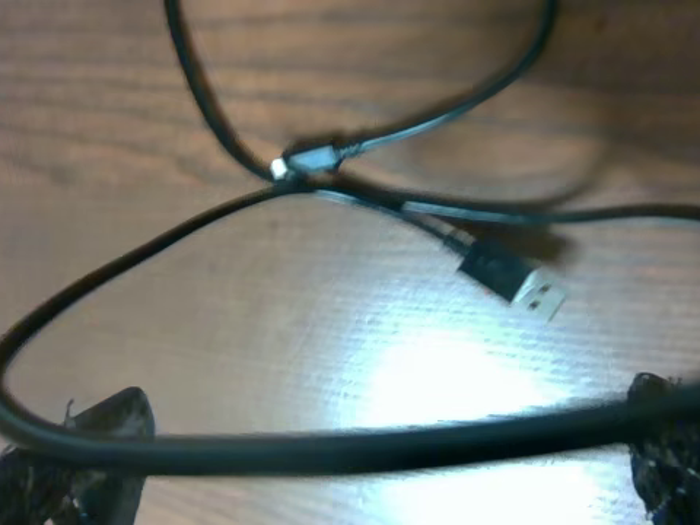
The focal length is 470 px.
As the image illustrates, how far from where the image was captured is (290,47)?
0.587 ft

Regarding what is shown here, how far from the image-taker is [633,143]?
0.462 feet

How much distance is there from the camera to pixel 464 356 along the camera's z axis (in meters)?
0.176

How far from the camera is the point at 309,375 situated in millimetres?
205

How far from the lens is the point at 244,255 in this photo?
0.206 metres

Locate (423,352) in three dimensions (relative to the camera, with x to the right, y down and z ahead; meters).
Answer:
(0.029, 0.035, 0.182)

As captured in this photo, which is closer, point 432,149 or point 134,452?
point 134,452

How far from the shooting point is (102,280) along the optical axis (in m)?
0.243

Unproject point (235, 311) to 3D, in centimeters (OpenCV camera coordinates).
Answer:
(-5.1, 2.2, 21.4)

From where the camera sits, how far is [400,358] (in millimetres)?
186

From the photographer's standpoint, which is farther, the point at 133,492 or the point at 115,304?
the point at 115,304

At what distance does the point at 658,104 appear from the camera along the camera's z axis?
0.136 metres

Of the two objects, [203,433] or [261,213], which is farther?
[203,433]

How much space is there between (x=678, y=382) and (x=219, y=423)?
193mm

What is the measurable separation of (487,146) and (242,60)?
0.102m

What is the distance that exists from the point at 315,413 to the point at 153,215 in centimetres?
11.6

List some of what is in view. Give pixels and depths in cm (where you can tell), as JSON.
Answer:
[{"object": "USB plug", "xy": [525, 286], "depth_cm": 15.8}, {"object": "black cable", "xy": [394, 444]}]

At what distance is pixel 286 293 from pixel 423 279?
6.0 cm
